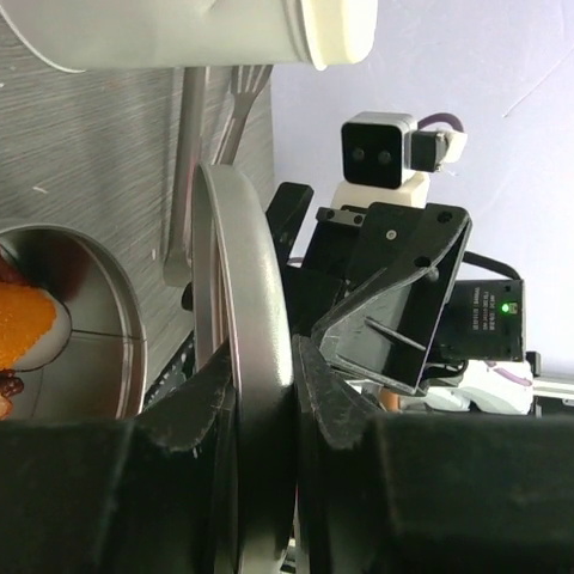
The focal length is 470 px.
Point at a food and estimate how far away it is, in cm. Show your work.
Position in the image: (13, 325)
Endpoints: (12, 285), (12, 368)
Span in the image = 368 - 285 = 83 px
Actual span: about 3.2 cm
Depth = focal length * actual span / span in the image = 470 * 3.2 / 83 = 18.1 cm
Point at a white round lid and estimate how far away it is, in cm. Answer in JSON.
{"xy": [340, 26], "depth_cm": 18.6}
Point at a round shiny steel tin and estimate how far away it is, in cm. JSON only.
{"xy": [96, 379], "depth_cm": 23.4}
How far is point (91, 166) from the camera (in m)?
0.28
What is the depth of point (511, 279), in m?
0.31
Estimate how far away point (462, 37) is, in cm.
57.5
